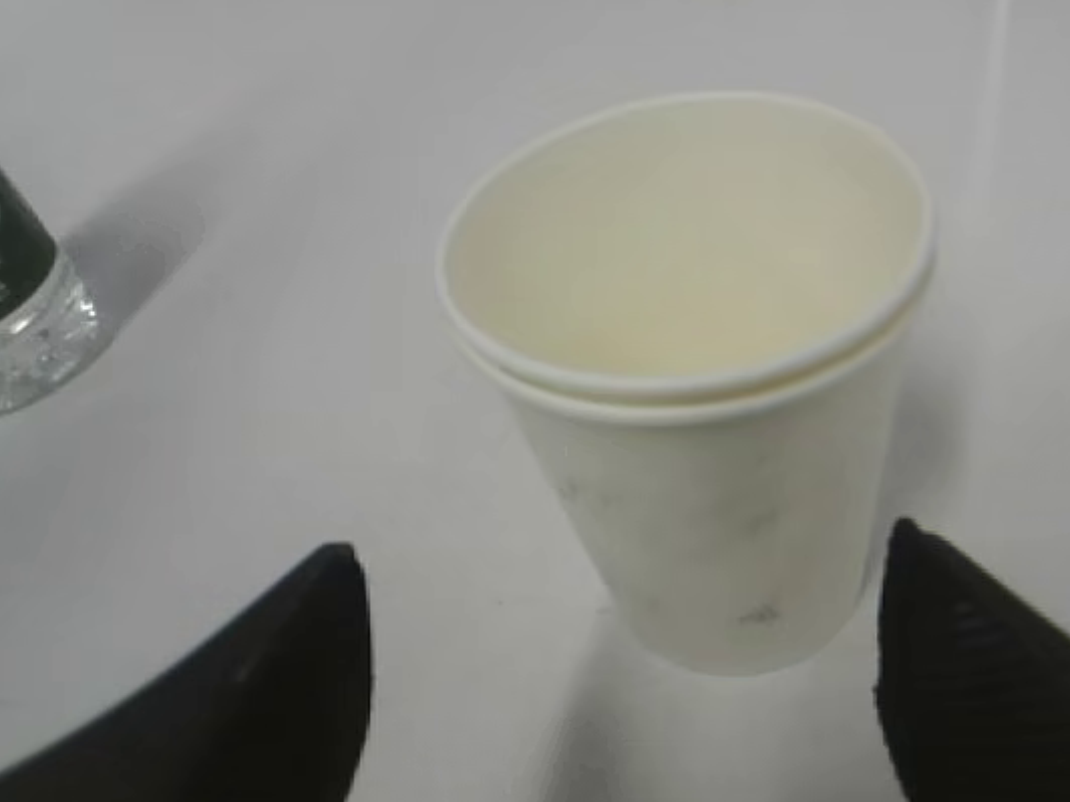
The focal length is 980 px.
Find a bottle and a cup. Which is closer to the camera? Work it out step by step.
Bottle: at (45, 328), depth ~ 28.0 cm
Cup: at (682, 282), depth ~ 18.4 cm
Comparison: 18.4 < 28.0
Answer: cup
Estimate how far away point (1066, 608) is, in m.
0.18
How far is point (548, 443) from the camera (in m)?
0.14
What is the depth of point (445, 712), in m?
0.19
